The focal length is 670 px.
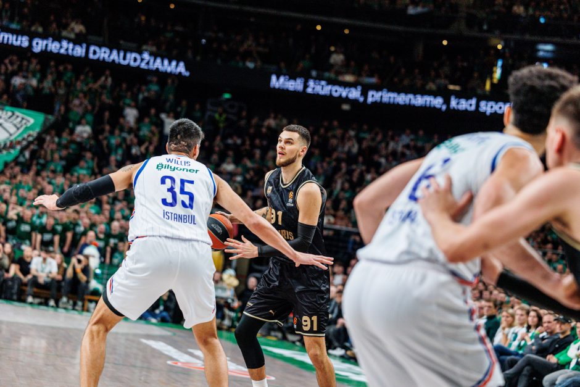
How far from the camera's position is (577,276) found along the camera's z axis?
2822mm

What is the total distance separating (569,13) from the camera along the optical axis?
26.3 meters

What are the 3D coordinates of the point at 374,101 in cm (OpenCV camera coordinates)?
(307, -333, 2436)

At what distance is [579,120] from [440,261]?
705 millimetres

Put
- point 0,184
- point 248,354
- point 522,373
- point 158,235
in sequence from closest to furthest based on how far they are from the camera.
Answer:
1. point 158,235
2. point 248,354
3. point 522,373
4. point 0,184

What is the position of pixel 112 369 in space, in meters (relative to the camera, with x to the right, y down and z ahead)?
(-1.95, 1.93, 7.38)

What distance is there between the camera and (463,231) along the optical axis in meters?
2.35

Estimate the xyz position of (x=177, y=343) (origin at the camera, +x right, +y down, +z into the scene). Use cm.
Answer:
(-180, 240, 1077)

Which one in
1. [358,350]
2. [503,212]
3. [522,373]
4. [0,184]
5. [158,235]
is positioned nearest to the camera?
[503,212]

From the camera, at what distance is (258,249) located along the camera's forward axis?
220 inches

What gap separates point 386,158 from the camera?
960 inches

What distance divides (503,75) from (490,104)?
392 cm

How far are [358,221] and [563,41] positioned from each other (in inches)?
970

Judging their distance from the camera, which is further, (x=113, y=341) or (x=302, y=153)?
(x=113, y=341)

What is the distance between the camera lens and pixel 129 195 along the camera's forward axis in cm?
1928

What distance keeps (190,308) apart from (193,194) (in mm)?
804

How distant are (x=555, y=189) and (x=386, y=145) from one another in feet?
75.8

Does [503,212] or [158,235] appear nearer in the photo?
[503,212]

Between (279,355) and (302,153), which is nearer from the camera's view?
(302,153)

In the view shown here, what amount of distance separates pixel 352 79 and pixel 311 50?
3.08 meters

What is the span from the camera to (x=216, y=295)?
49.1 feet

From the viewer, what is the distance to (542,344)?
31.0ft

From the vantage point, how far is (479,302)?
38.0 ft
